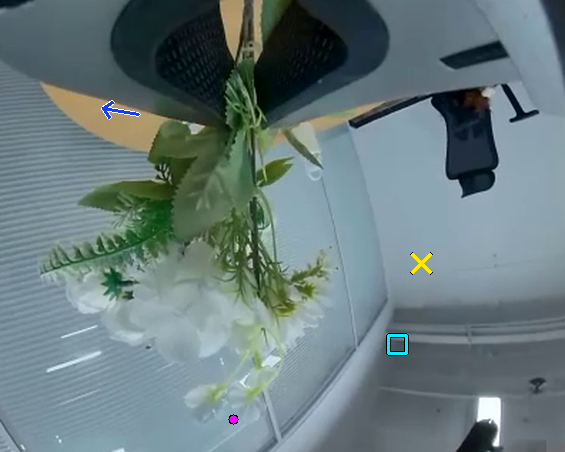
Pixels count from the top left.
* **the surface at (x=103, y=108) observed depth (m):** 0.34
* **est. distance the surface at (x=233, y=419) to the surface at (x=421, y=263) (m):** 2.53
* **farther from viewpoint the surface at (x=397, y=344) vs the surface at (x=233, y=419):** surface at (x=397, y=344)
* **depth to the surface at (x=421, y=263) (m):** 2.42
